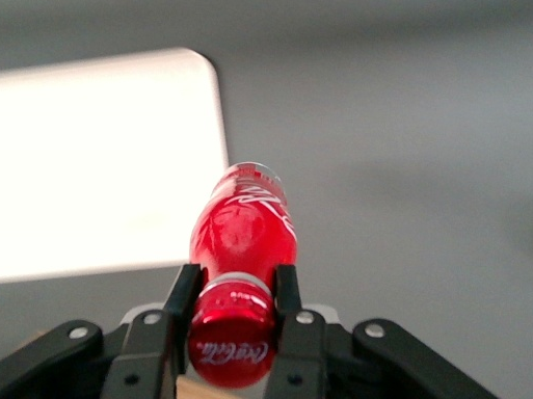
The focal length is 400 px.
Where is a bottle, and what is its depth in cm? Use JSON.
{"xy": [243, 237], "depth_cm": 15.1}
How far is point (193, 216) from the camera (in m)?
0.51
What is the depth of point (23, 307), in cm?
53.1
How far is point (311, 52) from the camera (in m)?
0.49
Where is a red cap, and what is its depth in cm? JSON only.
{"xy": [231, 337], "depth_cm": 11.0}
